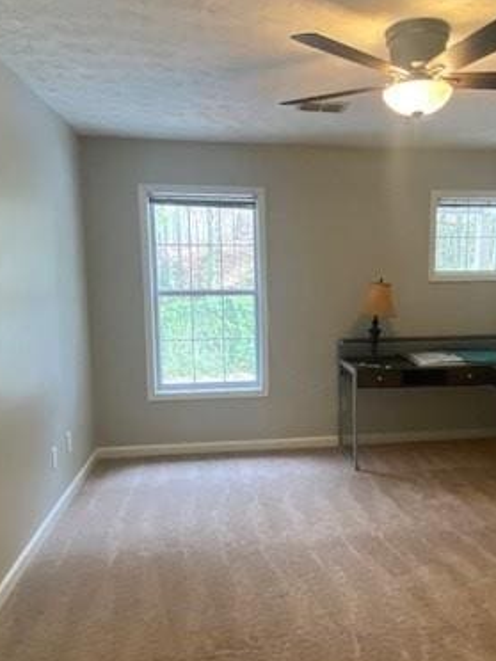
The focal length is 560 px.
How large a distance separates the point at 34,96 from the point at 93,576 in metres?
2.51

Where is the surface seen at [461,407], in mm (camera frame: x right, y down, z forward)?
(1790, 646, 4513)

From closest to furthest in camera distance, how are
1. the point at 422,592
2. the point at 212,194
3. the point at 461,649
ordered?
1. the point at 461,649
2. the point at 422,592
3. the point at 212,194

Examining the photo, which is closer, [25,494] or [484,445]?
[25,494]

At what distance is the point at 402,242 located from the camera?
4.43 metres

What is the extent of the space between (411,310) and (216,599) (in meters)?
2.85

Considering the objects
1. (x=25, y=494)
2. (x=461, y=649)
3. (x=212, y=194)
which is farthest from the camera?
(x=212, y=194)

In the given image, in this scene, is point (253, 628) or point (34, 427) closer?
point (253, 628)

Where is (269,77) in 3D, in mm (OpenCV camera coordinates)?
(118, -1264, 2834)

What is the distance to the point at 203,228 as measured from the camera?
14.5ft

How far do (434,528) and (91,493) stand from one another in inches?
85.2

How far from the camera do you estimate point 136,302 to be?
437 cm

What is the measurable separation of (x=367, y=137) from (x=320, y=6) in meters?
2.07

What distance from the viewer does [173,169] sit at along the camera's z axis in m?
4.28

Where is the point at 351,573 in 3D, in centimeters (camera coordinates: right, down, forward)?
(49, 114, 258)

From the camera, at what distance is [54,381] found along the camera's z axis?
3.38 m

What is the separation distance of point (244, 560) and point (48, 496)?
1.19m

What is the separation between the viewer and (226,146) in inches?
169

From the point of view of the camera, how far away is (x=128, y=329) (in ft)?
14.4

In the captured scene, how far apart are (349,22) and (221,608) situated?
2430mm

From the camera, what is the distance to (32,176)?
313 centimetres

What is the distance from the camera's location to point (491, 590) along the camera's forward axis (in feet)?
7.71

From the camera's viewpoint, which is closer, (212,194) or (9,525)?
(9,525)
